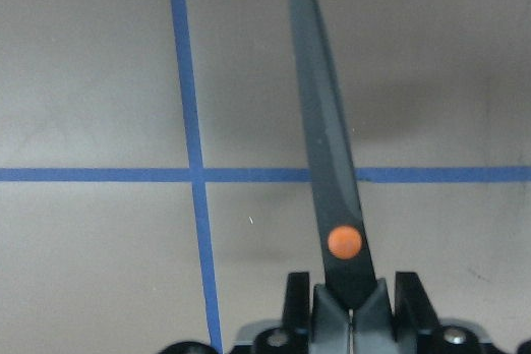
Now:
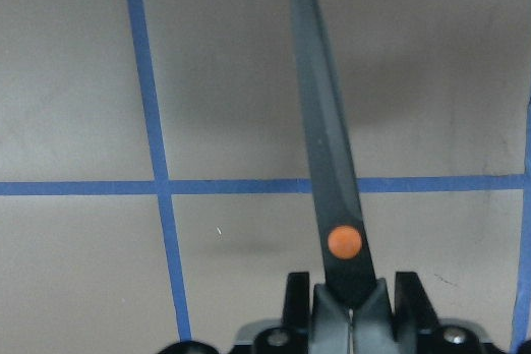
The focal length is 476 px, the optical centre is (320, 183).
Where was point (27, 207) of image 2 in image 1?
[65, 193]
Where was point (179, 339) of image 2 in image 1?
[207, 330]
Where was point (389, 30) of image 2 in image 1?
[424, 18]
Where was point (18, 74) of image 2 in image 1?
[63, 63]
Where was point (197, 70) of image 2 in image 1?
[235, 59]
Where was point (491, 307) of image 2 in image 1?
[526, 305]
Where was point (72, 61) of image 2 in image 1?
[115, 50]
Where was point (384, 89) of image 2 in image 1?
[418, 77]
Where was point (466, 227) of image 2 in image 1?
[501, 220]
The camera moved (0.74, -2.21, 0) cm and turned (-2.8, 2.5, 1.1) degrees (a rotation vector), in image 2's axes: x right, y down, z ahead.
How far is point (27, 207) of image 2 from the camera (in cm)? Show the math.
Same point in image 1: (65, 193)
Lens distortion: small
With the camera's turn undone = (65, 193) rotated by (2.8, -2.5, -1.1) degrees = (38, 175)
Shift in y = 175 - 207 = -32 px
Pixels from centre = 175 - 183 = -8 px
Depth = (focal length × move down - pixels from centre × move ahead) / shift = (476 × (-2.21) - (-8) × 0) / (-32) = (-1051.96 - 0) / (-32) = -1051.96 / (-32) = 32.9 cm
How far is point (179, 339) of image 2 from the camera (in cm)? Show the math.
Same point in image 1: (207, 330)
Lens distortion: small
With the camera's turn undone = (207, 330) rotated by (2.8, -2.5, -1.1) degrees = (189, 309)
Shift in y = 309 - 339 = -30 px
Pixels from centre = 309 - 183 = 126 px
Depth = (focal length × move down - pixels from centre × move ahead) / shift = (476 × (-2.21) - 126 × 0) / (-30) = (-1051.96 - 0) / (-30) = -1051.96 / (-30) = 35.1 cm
